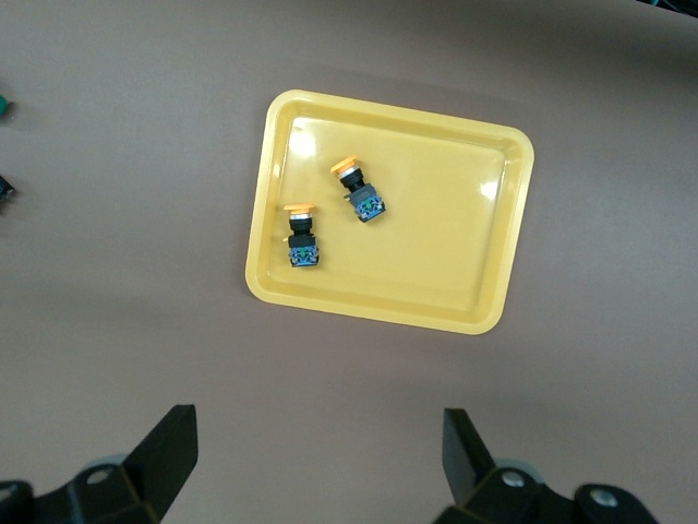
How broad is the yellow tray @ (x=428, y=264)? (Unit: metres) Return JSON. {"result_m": 0.334}
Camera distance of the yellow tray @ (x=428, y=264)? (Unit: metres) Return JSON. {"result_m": 0.563}
